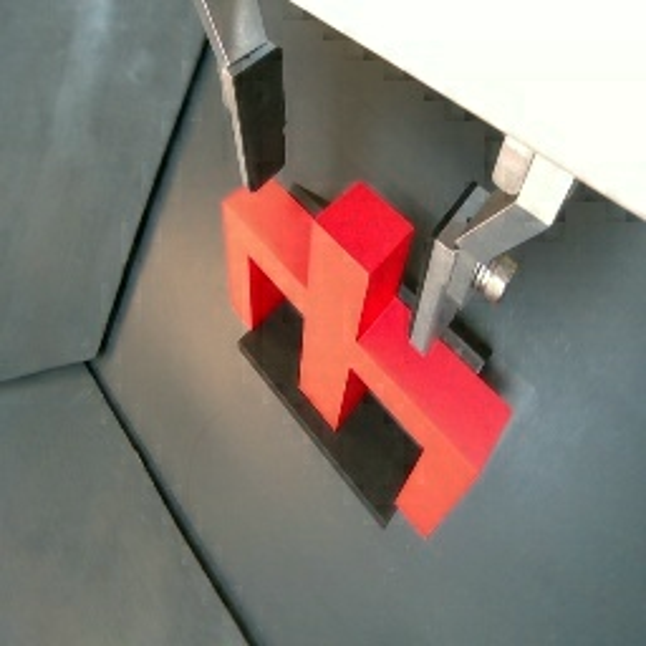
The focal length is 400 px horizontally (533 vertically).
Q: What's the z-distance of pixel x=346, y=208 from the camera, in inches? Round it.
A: Looks like 6in.
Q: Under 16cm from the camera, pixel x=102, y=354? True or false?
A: false
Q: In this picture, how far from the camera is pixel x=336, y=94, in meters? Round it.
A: Estimated at 0.25m.
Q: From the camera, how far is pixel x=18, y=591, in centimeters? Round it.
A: That's 30cm.
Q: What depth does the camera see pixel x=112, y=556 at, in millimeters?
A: It's roughly 310mm from the lens.
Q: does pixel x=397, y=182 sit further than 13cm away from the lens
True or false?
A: true
